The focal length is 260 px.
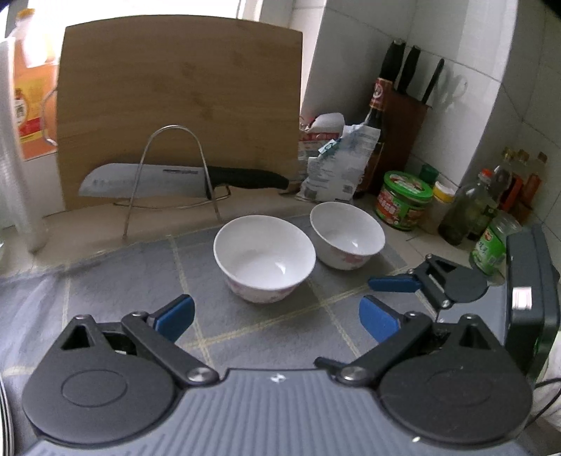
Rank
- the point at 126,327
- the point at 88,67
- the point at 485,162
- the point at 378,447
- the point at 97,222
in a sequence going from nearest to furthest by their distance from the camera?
the point at 378,447 → the point at 126,327 → the point at 88,67 → the point at 97,222 → the point at 485,162

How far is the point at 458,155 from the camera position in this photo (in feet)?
1.41

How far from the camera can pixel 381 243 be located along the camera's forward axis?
333mm

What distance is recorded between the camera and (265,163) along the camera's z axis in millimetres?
382

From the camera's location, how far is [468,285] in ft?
0.58

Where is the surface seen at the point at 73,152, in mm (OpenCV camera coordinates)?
(-253, -101, 236)

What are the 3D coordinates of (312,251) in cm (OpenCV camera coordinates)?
(3.8, 1.9, 29.0)

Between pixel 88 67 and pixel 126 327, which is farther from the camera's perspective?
pixel 88 67

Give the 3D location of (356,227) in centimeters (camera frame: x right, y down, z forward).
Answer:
(11.8, -1.0, 38.5)

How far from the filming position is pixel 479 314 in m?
0.15

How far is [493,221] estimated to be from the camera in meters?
0.38

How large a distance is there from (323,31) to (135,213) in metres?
0.45

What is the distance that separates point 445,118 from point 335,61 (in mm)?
259

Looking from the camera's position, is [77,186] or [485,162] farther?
[485,162]

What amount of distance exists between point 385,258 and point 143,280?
0.35 metres

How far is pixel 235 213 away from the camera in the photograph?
401mm

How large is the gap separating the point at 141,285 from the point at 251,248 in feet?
0.47

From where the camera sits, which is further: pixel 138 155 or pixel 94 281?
pixel 138 155

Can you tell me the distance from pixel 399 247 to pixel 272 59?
37.1 centimetres

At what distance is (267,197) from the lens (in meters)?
0.45

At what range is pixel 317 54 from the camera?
39.0 cm

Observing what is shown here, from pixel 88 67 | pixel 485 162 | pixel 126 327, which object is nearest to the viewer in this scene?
pixel 126 327

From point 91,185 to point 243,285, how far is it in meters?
0.23
